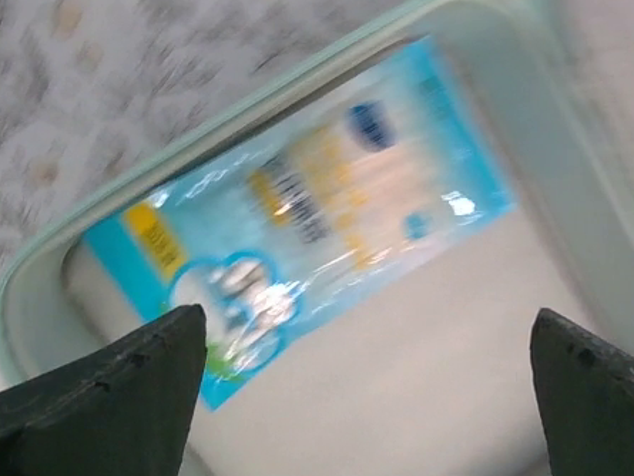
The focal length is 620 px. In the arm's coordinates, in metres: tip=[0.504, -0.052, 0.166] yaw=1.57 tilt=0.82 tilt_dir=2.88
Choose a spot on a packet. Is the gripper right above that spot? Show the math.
Packet: pixel (282, 228)
Where the gripper would land: (289, 259)
Gap right in the picture: about -0.003 m
Gap up in the picture: about 0.014 m
Picture right, in the arm's axes = (cos(yaw), sin(yaw)) = (cos(1.57), sin(1.57)) = (0.001, 1.000)
Picture up, in the arm's axes = (-sin(yaw), cos(yaw)) = (-1.000, 0.001)
Move = gap right * picture right + gap up * picture up = -0.003 * (0.001, 1.000) + 0.014 * (-1.000, 0.001) = (-0.014, -0.003) m
Target = tip + move = (0.504, -0.052) + (-0.014, -0.003) = (0.490, -0.055) m
Length of the move = sqrt((-0.014)^2 + (-0.003)^2) = 0.014 m
Lined up (within 0.02 m)? 0.014 < 0.02, so yes
